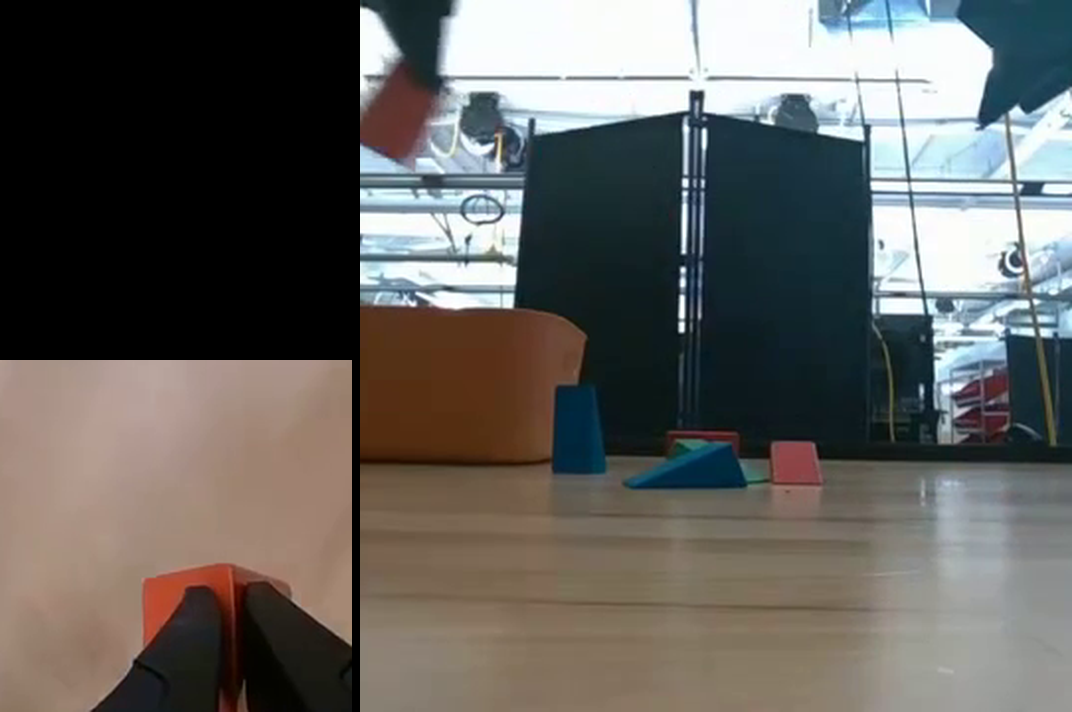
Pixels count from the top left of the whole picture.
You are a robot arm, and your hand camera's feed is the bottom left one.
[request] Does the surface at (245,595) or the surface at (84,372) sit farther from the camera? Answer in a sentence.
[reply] I'd go with the surface at (84,372).
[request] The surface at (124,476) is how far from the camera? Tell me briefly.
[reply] Depth: 30.3 cm.
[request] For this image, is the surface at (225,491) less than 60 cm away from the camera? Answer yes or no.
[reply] Yes.
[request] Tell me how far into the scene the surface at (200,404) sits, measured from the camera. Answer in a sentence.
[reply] It's 29.2 cm away.
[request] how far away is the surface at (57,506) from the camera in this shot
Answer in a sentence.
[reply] The surface at (57,506) sits about 31.0 cm away.
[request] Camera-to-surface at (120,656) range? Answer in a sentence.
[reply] Its depth is about 32.4 cm.
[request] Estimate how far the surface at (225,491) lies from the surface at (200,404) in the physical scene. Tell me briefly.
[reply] Straight line: 4.6 cm.
